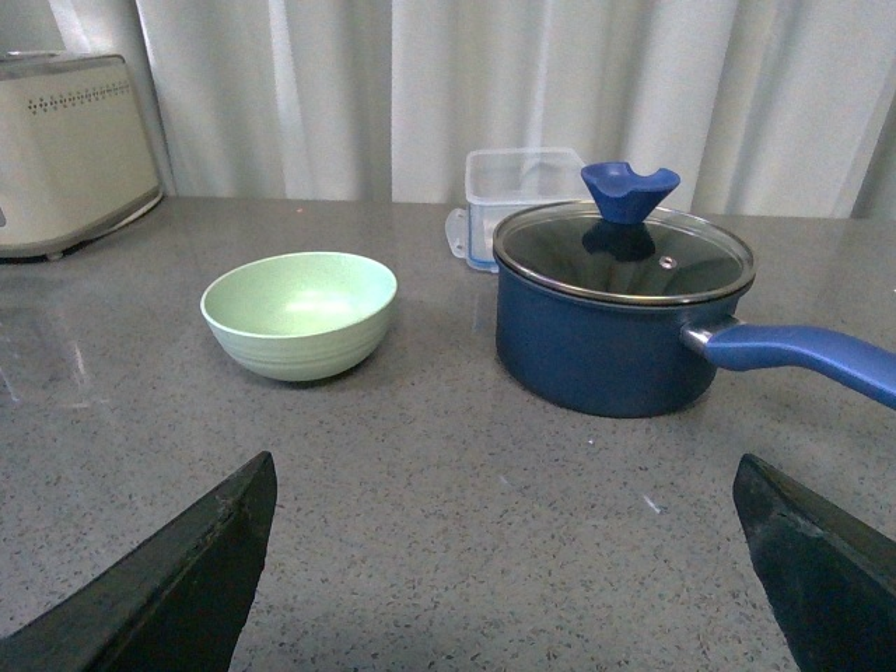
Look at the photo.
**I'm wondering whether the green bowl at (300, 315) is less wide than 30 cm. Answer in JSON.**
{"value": true}

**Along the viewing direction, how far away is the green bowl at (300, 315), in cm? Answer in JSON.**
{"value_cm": 45}

